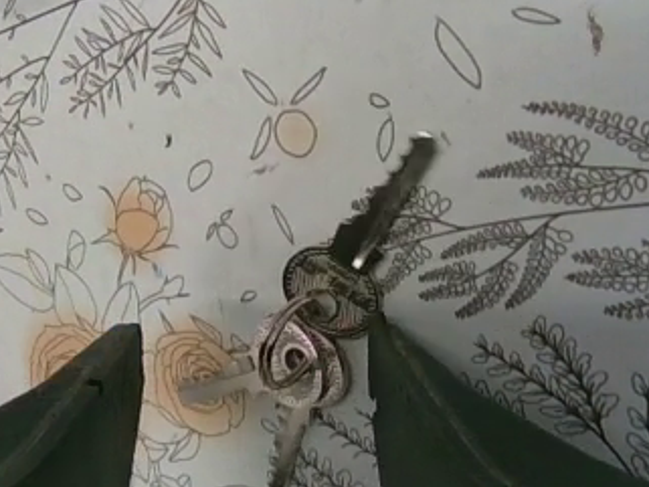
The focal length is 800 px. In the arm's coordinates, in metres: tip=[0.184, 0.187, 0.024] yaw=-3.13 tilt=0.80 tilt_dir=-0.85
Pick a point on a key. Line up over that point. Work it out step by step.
Key: pixel (336, 273)
Going straight down, the gripper lands at: (288, 325)
Gap right in the image ≈ 0.008 m
Gap up in the image ≈ 0.012 m
Image right, in the arm's axes = (cos(yaw), sin(yaw)) = (cos(-3.13), sin(-3.13)) = (-1.000, -0.012)
Image up, in the arm's axes = (-sin(yaw), cos(yaw)) = (0.012, -1.000)
Move = gap right × image right + gap up × image up = 0.008 × (-1.000, -0.012) + 0.012 × (0.012, -1.000) = (-0.008, -0.012) m
Target = tip + move = (0.184, 0.187) + (-0.008, -0.012) = (0.176, 0.175) m
Distance to move = √((-0.008)² + (-0.012)²) = 0.014 m
Lined up before the move (within 0.02 m)? 0.014 < 0.02, so yes
